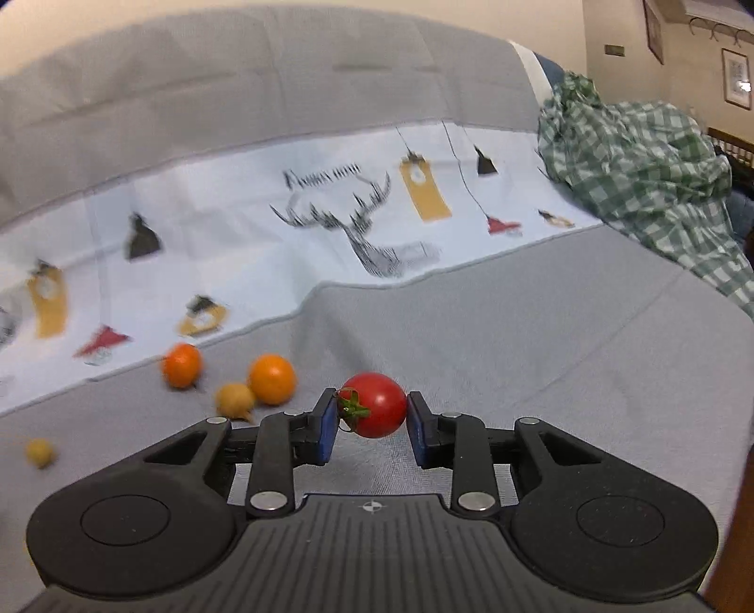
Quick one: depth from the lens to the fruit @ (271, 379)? Approximately 10.0 inches.
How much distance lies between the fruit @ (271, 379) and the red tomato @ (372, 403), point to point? Approximately 5.7 inches.
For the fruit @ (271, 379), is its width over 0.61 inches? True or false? true
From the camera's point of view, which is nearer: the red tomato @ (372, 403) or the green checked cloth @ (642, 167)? The red tomato sits closer.
